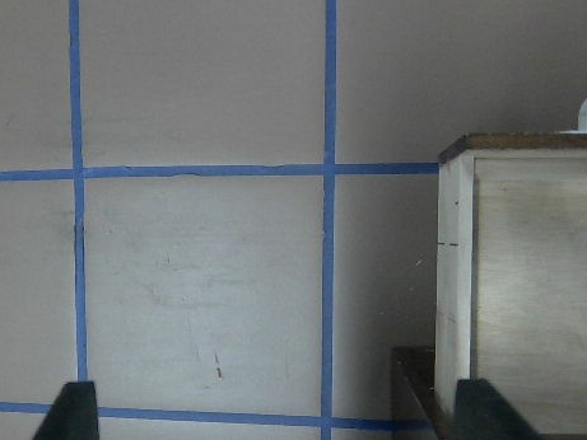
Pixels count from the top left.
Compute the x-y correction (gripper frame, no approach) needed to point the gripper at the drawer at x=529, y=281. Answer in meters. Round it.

It's 0.19 m to the right and 0.04 m down in the gripper's frame.

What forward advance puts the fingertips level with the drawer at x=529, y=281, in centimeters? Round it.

Close to 25 cm.

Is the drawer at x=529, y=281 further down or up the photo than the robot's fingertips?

The drawer at x=529, y=281 is further up in the photo.

